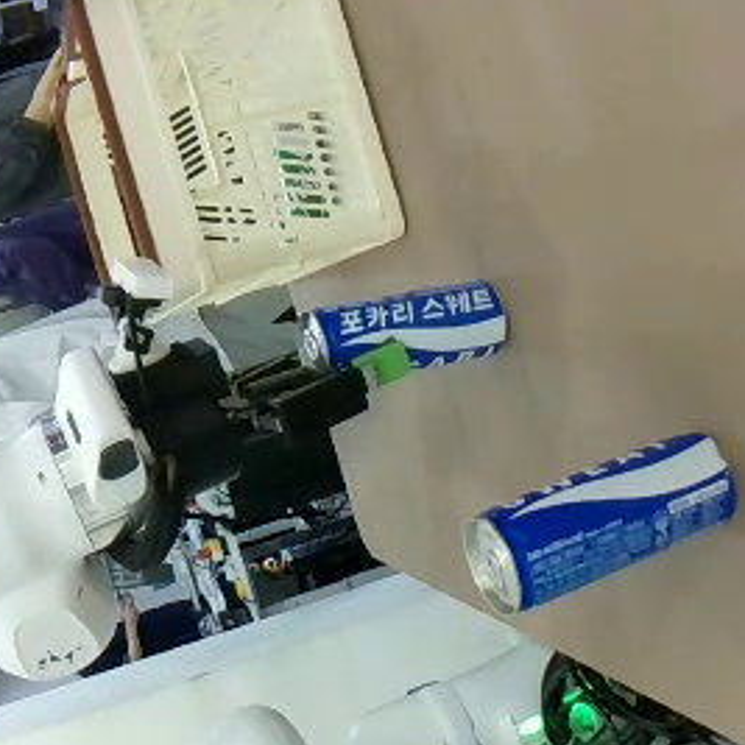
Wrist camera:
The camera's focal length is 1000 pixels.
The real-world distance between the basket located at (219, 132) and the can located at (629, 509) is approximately 438mm.
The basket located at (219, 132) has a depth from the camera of 710mm.
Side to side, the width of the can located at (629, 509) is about 50mm.
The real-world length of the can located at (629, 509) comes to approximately 140mm.
